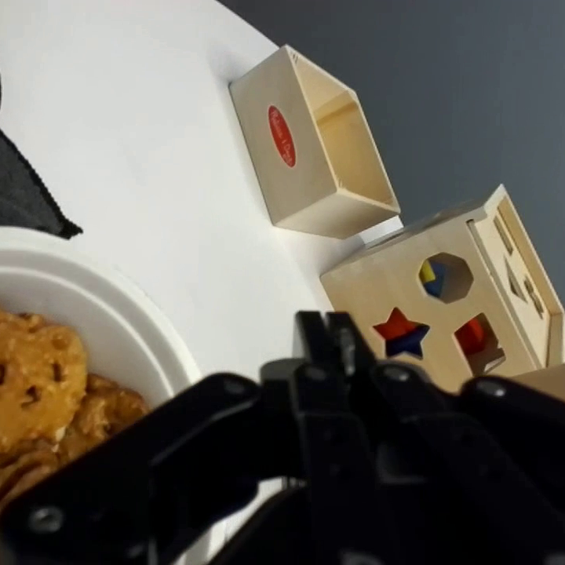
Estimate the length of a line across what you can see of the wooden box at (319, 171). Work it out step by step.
Actual size ≈ 17.2 cm
Endpoints: (274, 53), (344, 237)
Apparent size = √((344 - 274)² + (237 - 53)²) = 197 px
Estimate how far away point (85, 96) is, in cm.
34.2
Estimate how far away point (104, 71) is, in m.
0.37
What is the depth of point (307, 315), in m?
0.16
